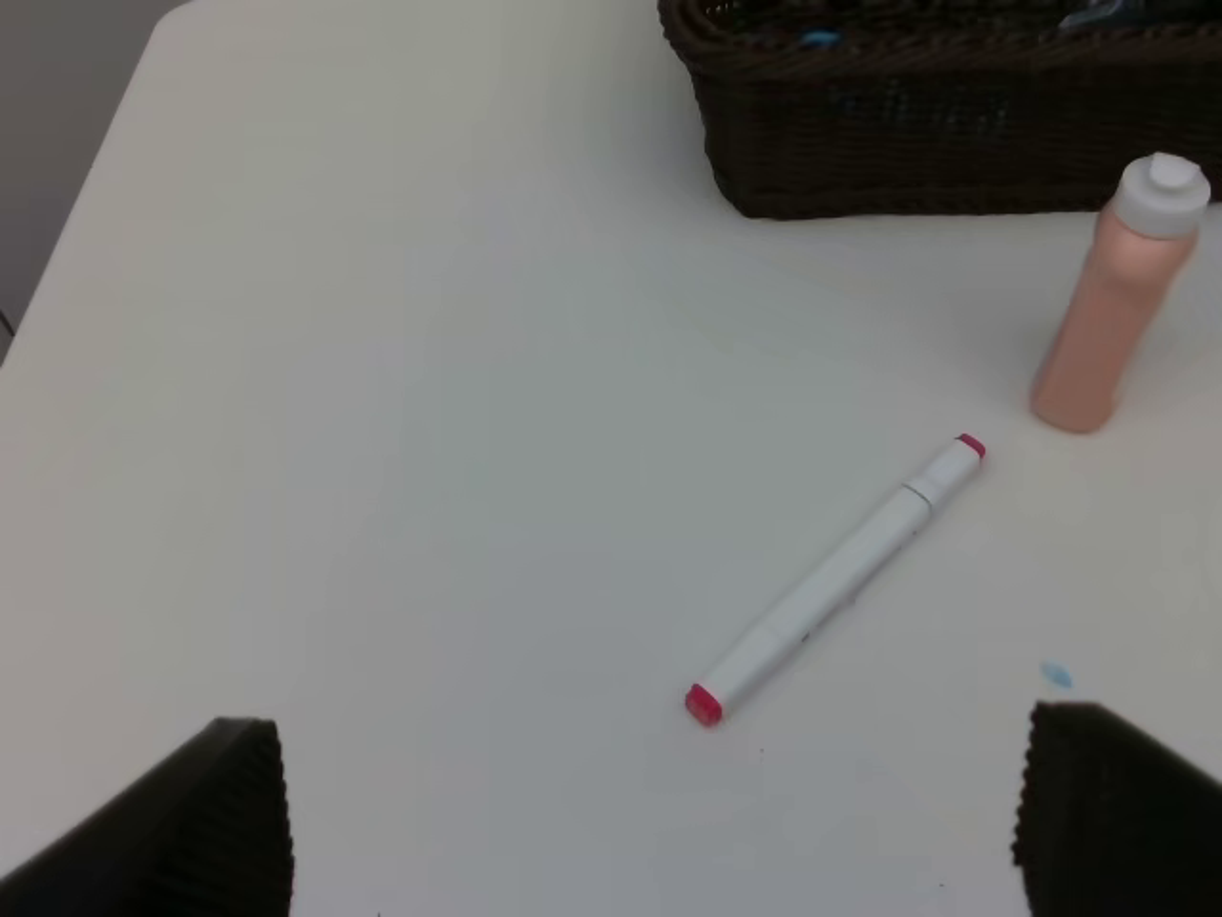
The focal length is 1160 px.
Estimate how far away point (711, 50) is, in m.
0.455
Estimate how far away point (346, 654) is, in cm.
41.6
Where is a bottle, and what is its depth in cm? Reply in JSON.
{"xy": [1148, 228], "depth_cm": 39.7}
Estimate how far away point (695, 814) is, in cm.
38.0
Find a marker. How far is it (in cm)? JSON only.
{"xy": [833, 583], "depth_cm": 41.9}
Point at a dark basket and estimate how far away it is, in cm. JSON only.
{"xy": [944, 106], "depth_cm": 47.2}
